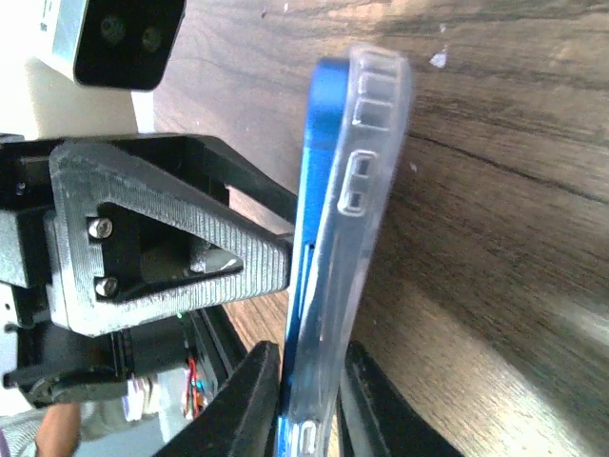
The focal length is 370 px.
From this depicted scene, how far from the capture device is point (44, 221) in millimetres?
123

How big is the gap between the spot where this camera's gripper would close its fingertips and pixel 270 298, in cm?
12.7

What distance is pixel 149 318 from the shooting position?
127 millimetres

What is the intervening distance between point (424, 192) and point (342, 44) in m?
0.07

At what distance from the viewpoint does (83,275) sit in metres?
0.12

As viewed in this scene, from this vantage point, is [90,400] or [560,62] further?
[90,400]

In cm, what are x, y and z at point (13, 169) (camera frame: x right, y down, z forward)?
(-9.2, -1.9, 11.7)

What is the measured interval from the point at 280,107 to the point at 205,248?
7.9cm

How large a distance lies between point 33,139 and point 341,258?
0.13 meters

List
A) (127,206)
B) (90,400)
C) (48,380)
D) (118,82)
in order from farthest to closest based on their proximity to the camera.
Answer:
(90,400) → (48,380) → (118,82) → (127,206)

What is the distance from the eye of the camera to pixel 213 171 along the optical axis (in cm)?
16.6

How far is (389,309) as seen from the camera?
0.424 feet

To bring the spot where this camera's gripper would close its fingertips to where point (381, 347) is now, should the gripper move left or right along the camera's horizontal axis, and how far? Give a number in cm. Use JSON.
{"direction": "right", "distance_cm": 2.7}

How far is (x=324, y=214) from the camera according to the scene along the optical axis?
73 millimetres

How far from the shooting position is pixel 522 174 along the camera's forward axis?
0.08 m

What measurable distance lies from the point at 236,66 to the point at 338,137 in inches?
7.44

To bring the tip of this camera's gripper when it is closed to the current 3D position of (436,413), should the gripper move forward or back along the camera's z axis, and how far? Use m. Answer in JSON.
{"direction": "forward", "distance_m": 0.020}

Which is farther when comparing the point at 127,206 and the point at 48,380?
the point at 48,380

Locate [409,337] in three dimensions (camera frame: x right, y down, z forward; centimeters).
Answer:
(3.5, 3.6, 12.2)

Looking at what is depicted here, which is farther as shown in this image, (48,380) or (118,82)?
(48,380)

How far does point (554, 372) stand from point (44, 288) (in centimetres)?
15.8

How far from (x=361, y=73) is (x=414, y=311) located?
0.261 feet

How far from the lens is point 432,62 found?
0.339 ft

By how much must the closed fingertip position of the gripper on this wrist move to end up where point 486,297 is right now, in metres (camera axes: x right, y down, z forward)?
(0.046, -0.016, 0.001)

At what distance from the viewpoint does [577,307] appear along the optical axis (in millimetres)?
77

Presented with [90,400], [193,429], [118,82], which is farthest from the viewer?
[90,400]

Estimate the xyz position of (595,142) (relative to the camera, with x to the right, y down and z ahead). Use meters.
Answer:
(0.057, -0.017, 0.072)
